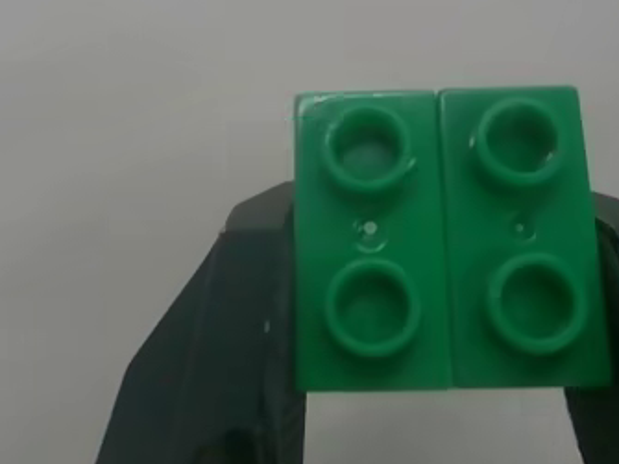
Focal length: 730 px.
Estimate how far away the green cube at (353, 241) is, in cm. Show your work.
Physical size ≈ 1.6 cm
Endpoints: (296, 242), (444, 240)
Apparent size = √((444 − 296)² + (242 − 240)²) = 148 px
Distance from the camera = focal length × physical size / apparent size = 730 × 1.6 / 148 = 7.9 cm
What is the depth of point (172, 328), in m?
0.068
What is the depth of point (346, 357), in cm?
7.6
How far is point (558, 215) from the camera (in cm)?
7.8
